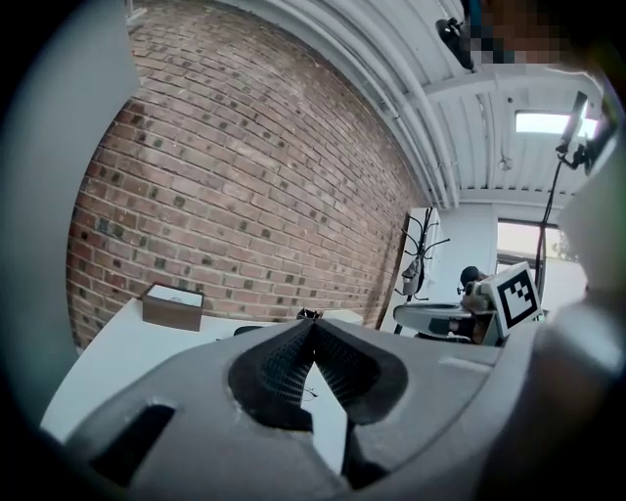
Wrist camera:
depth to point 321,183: 765 millimetres
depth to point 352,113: 845 millimetres
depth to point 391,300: 1308 millimetres
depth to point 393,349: 56 millimetres
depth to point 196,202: 449 millimetres
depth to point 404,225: 1465 millimetres
